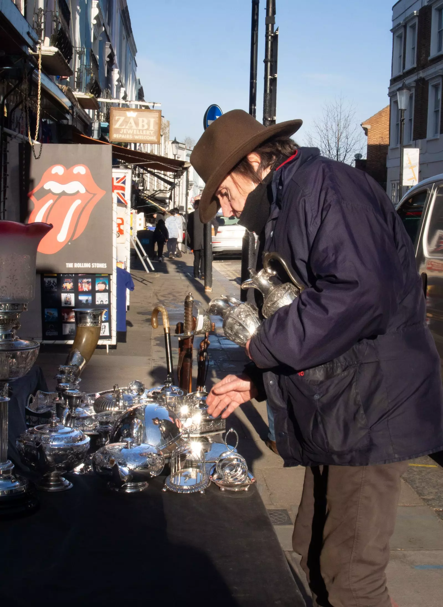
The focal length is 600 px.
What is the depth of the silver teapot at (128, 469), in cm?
229.1
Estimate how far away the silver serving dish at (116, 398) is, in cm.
304.9
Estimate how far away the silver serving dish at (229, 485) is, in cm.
238.7
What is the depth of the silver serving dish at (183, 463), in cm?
239.6
